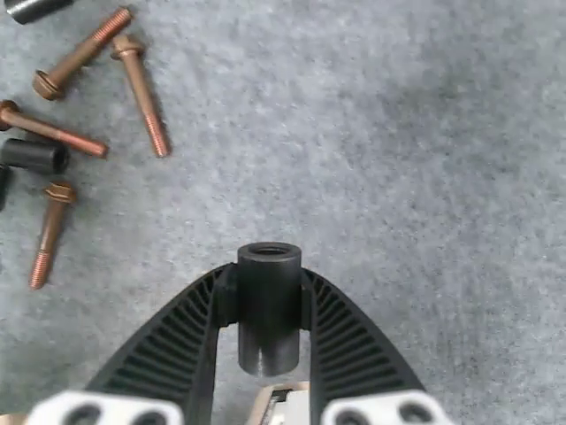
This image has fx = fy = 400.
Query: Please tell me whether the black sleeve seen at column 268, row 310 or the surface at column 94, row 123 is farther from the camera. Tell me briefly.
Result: The surface at column 94, row 123 is the farther one.
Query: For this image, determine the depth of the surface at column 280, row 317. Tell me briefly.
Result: Roughly 12 centimetres.
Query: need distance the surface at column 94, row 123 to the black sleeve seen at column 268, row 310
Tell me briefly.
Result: Somewhere around 21 centimetres.
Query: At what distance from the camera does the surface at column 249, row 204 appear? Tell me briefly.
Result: The depth is 26 centimetres.
